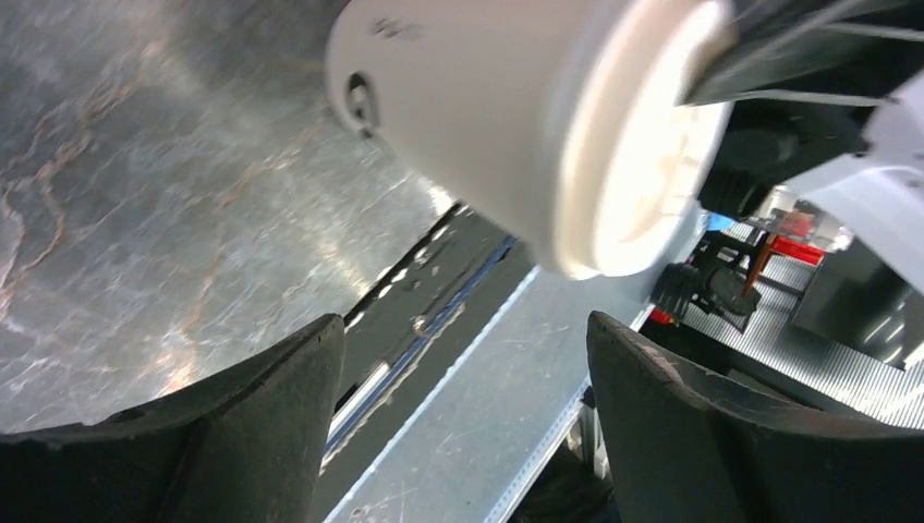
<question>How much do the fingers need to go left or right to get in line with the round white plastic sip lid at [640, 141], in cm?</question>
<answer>My estimate is 4.3 centimetres right.</answer>
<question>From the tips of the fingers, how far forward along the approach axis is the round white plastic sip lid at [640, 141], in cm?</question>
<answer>1.5 centimetres ahead.</answer>
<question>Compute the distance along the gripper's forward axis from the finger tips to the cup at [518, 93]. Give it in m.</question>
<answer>Around 0.022 metres to go.</answer>
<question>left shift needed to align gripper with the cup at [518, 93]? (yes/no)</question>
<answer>no</answer>
